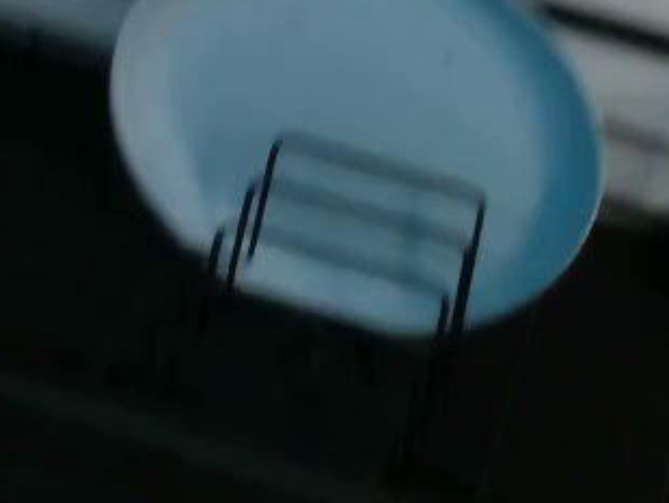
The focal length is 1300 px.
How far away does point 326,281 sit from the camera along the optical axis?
523mm

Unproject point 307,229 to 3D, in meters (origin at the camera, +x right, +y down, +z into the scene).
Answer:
(-0.011, -0.009, 0.528)

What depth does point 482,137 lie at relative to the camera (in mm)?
530

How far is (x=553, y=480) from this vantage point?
0.483m

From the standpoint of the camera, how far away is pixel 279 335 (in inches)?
20.23

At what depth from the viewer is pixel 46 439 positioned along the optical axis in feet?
1.523

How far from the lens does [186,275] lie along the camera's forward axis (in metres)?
0.529

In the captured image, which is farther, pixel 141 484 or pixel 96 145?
pixel 96 145

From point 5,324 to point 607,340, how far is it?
0.239 m

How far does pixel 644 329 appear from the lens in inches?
21.45

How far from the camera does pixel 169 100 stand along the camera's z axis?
515 mm

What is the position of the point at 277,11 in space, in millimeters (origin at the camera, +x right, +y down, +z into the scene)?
(-22, -95, 519)

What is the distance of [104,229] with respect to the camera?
1.778ft

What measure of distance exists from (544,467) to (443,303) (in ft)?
0.245

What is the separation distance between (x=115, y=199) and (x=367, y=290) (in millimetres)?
115

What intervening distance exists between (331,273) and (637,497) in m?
0.148

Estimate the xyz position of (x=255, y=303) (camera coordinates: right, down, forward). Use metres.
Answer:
(-0.031, 0.021, 0.524)

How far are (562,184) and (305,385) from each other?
13.1cm

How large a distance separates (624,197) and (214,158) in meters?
0.199
